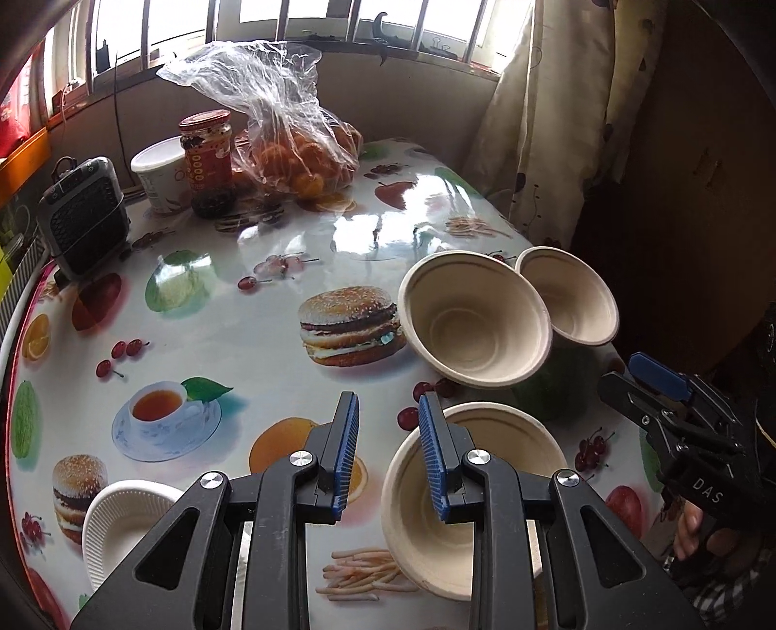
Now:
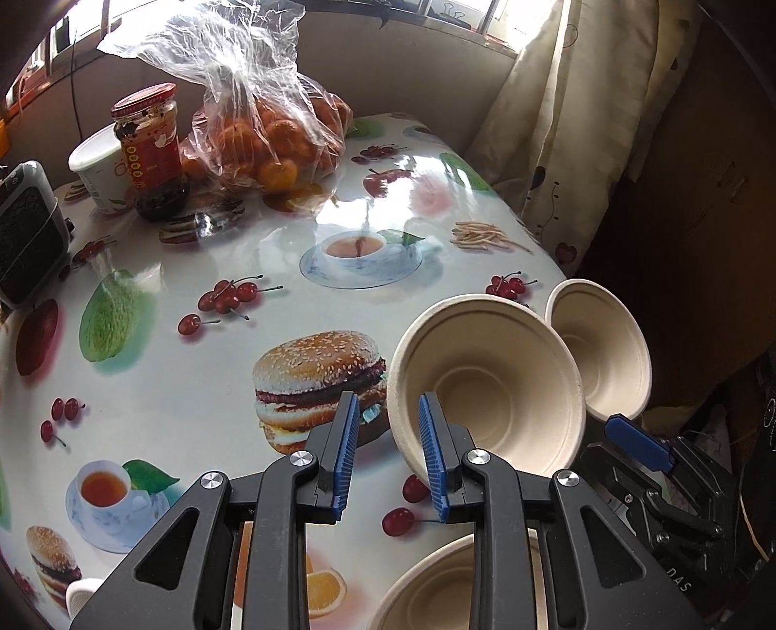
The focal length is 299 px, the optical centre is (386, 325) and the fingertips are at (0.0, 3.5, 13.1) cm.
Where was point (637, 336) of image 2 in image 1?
[602, 289]
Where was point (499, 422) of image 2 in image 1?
[486, 348]
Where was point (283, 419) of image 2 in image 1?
[321, 340]
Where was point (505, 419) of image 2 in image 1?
[491, 346]
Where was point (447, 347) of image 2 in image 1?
[440, 292]
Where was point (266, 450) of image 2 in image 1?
[308, 362]
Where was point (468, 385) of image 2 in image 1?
[460, 322]
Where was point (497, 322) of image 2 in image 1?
[477, 272]
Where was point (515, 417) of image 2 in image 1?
[499, 344]
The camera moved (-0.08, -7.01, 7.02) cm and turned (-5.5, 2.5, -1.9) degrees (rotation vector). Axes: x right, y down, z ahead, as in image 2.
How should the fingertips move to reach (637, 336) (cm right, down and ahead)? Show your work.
Match in image 1: (602, 289)
Lens distortion: too large to triangulate
Depth ~ 20.7 cm
Right of the camera ~ 23.6 cm
Down from the camera ~ 1.0 cm
From the fingertips = (right, down, depth) - fingertips = (23.6, 1.0, 20.7) - (0.0, 3.5, 13.1) = (23.6, -2.5, 7.6) cm
Would closing now pinch that exact spot? no
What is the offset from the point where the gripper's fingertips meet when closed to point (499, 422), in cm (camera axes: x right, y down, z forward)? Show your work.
Match in image 1: (486, 348)
Lens distortion: too large to triangulate
Depth ~ 19.4 cm
Right of the camera ~ 8.0 cm
Down from the camera ~ 6.9 cm
From the fingertips = (right, down, depth) - fingertips = (8.0, 6.9, 19.4) - (0.0, 3.5, 13.1) = (8.0, 3.4, 6.3) cm
Would closing now pinch that exact spot? no
